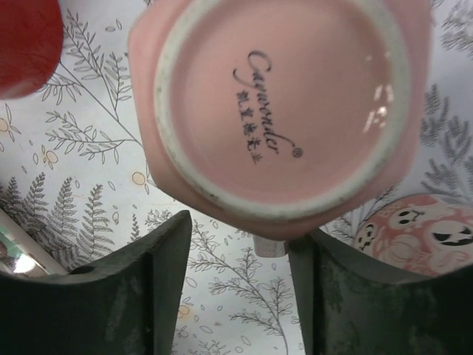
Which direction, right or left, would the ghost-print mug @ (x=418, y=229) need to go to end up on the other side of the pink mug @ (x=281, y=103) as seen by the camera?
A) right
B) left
B)
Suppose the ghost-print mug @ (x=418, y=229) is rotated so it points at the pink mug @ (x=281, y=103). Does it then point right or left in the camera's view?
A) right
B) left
B)
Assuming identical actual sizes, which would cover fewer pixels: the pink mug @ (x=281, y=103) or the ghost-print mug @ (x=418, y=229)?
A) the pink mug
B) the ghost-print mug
B)
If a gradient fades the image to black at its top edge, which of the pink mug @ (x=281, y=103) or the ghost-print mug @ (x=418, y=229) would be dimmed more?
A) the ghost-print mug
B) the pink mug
B)
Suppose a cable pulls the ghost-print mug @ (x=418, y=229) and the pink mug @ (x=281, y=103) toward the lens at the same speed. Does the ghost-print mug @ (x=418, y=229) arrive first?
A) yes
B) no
B)
